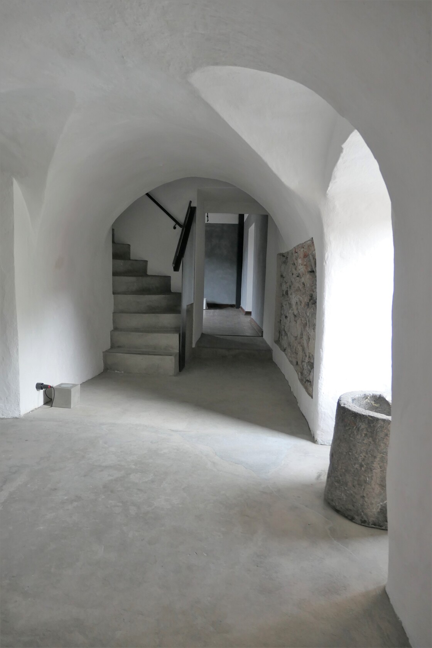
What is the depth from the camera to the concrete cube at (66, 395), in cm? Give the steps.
Edge pixels: (53, 396), (80, 396)
True span parallel to the image plane ≈ 18.8 cm
Apparent span = 80 − 53 = 27 px
Focal length ≈ 430 px
Depth = focal length × true span ÷ apparent span = 430 × 18.8 ÷ 27 = 299.4 cm
